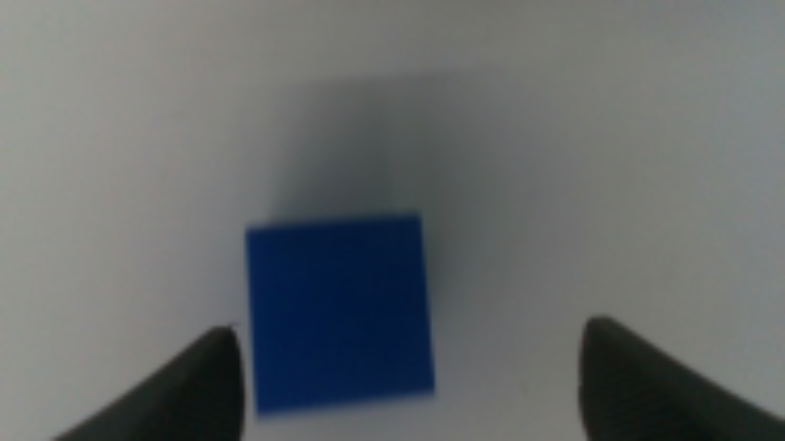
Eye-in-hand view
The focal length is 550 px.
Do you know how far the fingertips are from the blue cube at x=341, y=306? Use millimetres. That's about 44 millimetres.
